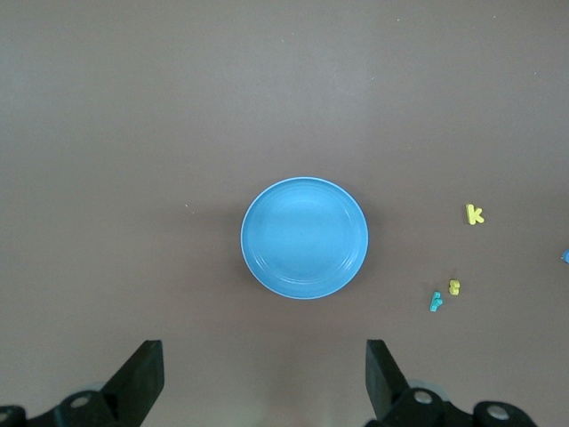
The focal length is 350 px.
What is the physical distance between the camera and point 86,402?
0.336ft

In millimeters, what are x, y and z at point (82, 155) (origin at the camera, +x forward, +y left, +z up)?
(538, 323, 98)

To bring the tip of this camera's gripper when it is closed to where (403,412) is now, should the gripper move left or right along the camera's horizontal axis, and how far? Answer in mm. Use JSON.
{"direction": "right", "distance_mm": 43}

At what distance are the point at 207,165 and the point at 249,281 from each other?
20.3 centimetres

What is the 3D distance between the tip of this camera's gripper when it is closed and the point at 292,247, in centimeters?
39.4

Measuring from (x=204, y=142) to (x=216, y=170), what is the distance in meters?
0.045

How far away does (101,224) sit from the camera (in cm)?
56.3

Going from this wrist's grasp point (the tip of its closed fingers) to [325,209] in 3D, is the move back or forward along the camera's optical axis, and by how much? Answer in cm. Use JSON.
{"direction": "forward", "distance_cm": 37.8}

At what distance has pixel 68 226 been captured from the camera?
56.5cm

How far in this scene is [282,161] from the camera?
533 mm

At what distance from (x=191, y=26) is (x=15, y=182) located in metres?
0.377

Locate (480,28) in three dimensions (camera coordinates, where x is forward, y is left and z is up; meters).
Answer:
(0.483, -0.273, 0.266)

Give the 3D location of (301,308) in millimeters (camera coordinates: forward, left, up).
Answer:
(587, -25, -155)

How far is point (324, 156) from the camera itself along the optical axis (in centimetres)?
52.9

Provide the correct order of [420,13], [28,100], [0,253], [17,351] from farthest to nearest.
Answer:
[17,351]
[0,253]
[28,100]
[420,13]

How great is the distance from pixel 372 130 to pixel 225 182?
23.9 centimetres

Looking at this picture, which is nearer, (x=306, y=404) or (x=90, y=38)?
(x=90, y=38)

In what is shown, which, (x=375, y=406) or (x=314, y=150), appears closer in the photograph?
(x=375, y=406)

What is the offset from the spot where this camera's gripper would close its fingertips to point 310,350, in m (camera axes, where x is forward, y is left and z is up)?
(0.440, -0.052, -0.173)

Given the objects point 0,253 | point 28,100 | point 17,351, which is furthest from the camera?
point 17,351

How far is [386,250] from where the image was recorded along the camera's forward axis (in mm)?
560

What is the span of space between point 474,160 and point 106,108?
56.7 cm

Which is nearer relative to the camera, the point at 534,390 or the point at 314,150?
the point at 314,150

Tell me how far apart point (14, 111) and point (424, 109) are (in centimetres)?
62.4

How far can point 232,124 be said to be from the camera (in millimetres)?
522

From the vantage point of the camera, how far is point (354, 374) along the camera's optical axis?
61.3 centimetres

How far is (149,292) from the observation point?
23.16 inches
